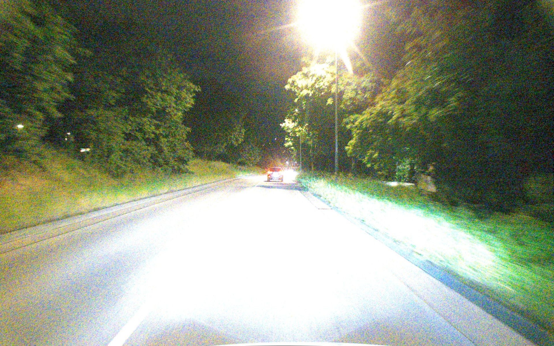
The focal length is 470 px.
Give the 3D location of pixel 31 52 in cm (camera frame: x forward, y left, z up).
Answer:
(1162, 623, 279)

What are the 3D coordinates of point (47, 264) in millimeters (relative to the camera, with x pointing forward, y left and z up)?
(7059, 3548, -1361)

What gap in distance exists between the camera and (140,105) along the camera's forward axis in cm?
2408

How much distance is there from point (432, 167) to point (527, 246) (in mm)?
8926

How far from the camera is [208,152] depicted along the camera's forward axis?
5708 cm

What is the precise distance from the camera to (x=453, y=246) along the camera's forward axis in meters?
6.82

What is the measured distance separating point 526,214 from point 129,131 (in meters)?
20.8

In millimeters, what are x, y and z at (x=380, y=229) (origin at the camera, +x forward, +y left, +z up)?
(10550, -2247, -1281)

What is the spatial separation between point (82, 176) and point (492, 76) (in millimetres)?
15323

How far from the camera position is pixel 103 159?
22.0 meters

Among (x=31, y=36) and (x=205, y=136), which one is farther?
(x=205, y=136)

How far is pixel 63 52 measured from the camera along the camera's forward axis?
495 inches

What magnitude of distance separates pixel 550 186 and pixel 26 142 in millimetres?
12228

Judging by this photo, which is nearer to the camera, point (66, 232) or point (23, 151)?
point (66, 232)

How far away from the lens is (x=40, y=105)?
1304 cm

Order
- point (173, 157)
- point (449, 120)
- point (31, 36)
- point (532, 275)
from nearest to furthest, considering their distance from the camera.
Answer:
point (532, 275) < point (449, 120) < point (31, 36) < point (173, 157)

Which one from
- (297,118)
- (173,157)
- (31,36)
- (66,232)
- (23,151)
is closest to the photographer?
(66,232)

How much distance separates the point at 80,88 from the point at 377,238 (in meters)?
16.6

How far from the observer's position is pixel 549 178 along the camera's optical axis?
18.3 ft

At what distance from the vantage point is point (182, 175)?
2858 cm

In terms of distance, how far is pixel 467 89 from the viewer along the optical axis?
892cm

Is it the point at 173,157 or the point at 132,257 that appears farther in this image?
the point at 173,157

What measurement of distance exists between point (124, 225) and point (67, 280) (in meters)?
5.62
